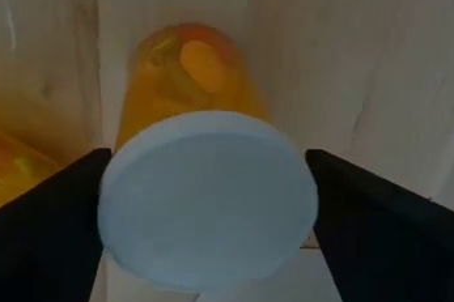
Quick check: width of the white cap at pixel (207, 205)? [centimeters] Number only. 4.3
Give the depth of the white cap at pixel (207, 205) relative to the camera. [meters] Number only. 0.084
